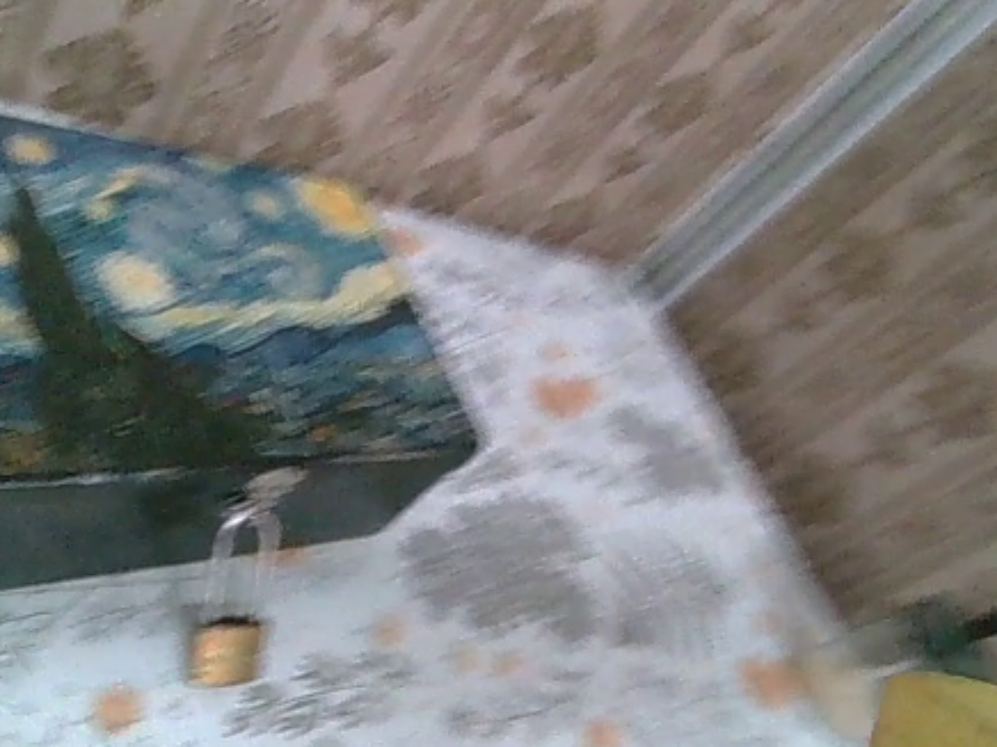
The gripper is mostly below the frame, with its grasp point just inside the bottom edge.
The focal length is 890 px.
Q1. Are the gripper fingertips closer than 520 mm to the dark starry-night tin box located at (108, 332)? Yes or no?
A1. Yes.

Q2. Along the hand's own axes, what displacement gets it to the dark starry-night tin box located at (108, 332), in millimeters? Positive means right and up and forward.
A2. (-117, -50, 242)

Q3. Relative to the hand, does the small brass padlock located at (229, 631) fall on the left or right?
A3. left

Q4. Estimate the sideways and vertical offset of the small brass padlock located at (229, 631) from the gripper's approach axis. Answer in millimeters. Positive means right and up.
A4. (-77, -169)

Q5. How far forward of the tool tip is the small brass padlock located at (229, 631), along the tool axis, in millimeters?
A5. 214

